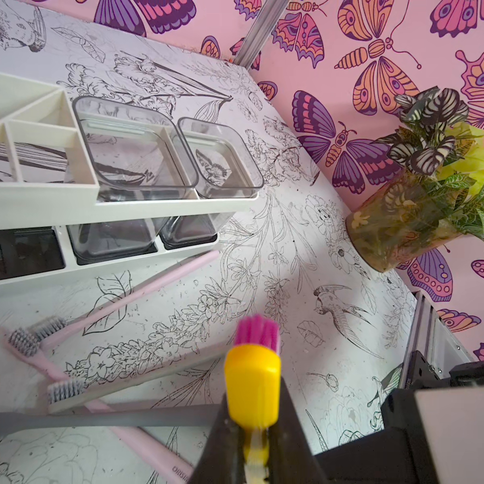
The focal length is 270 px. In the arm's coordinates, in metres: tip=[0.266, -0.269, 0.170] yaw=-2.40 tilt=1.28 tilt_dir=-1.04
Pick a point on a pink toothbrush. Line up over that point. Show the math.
Pink toothbrush: pixel (143, 288)
Spot straight below the gripper: (131, 446)
Gap right in the image ≈ -0.024 m (measured in the arm's xy plane; from this camera angle, the point appears right of the landing spot)
Gap up in the image ≈ 0.107 m
Image right, in the arm's axes = (cos(yaw), sin(yaw)) = (cos(-2.40), sin(-2.40)) = (-0.737, -0.675)
Image up, in the arm's axes = (-sin(yaw), cos(yaw)) = (0.675, -0.737)
Move = gap right × image right + gap up × image up = -0.024 × (-0.737, -0.675) + 0.107 × (0.675, -0.737) = (0.090, -0.063) m
Target = tip + move = (0.266, -0.269) + (0.090, -0.063) = (0.356, -0.332) m
Distance to move = √(0.090² + (-0.063)²) = 0.110 m
Lined up before the move (within 0.02 m)? 0.110 ≥ 0.02, so no
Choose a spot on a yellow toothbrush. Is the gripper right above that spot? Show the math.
Yellow toothbrush: pixel (252, 383)
Spot straight below the gripper: (131, 446)
Gap right in the image ≈ -0.020 m (measured in the arm's xy plane; from this camera angle, the point appears right of the landing spot)
Gap up in the image ≈ -0.007 m (measured in the arm's xy plane; from this camera angle, the point appears above the landing spot)
Image right, in the arm's axes = (cos(yaw), sin(yaw)) = (cos(-2.40), sin(-2.40)) = (-0.737, -0.675)
Image up, in the arm's axes = (-sin(yaw), cos(yaw)) = (0.675, -0.737)
Move = gap right × image right + gap up × image up = -0.020 × (-0.737, -0.675) + (-0.007) × (0.675, -0.737) = (0.010, 0.019) m
Target = tip + move = (0.266, -0.269) + (0.010, 0.019) = (0.276, -0.250) m
Distance to move = √(0.010² + 0.019²) = 0.021 m
Lined up (within 0.02 m)? 0.021 ≥ 0.02, so no
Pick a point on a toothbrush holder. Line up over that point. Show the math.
Toothbrush holder: pixel (9, 207)
Spot straight below the gripper: (131, 446)
Gap right in the image ≈ -0.109 m
Gap up in the image ≈ 0.074 m
Image right, in the arm's axes = (cos(yaw), sin(yaw)) = (cos(-2.40), sin(-2.40)) = (-0.737, -0.675)
Image up, in the arm's axes = (-sin(yaw), cos(yaw)) = (0.675, -0.737)
Move = gap right × image right + gap up × image up = -0.109 × (-0.737, -0.675) + 0.074 × (0.675, -0.737) = (0.130, 0.019) m
Target = tip + move = (0.266, -0.269) + (0.130, 0.019) = (0.396, -0.250) m
Distance to move = √(0.130² + 0.019²) = 0.131 m
Lined up before the move (within 0.02 m)? 0.131 ≥ 0.02, so no
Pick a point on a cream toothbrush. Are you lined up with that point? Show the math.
Cream toothbrush: pixel (136, 385)
Spot straight below the gripper: (131, 446)
Gap right in the image ≈ -0.007 m
Gap up in the image ≈ 0.035 m
Image right, in the arm's axes = (cos(yaw), sin(yaw)) = (cos(-2.40), sin(-2.40)) = (-0.737, -0.675)
Image up, in the arm's axes = (-sin(yaw), cos(yaw)) = (0.675, -0.737)
Move = gap right × image right + gap up × image up = -0.007 × (-0.737, -0.675) + 0.035 × (0.675, -0.737) = (0.029, -0.021) m
Target = tip + move = (0.266, -0.269) + (0.029, -0.021) = (0.295, -0.290) m
Distance to move = √(0.029² + (-0.021)²) = 0.036 m
Lined up (within 0.02 m)? 0.036 ≥ 0.02, so no
